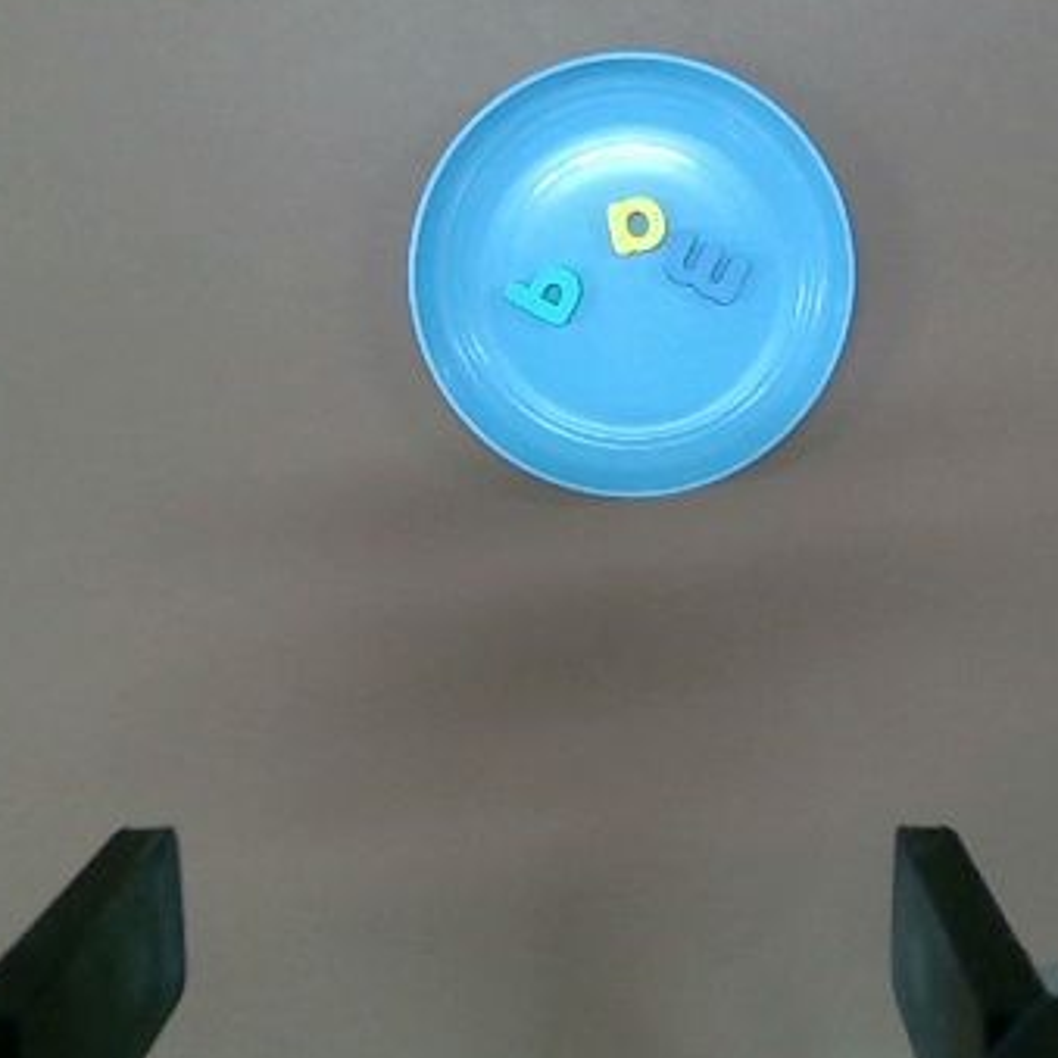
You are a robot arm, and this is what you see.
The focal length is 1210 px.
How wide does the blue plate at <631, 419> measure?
About 198 mm.
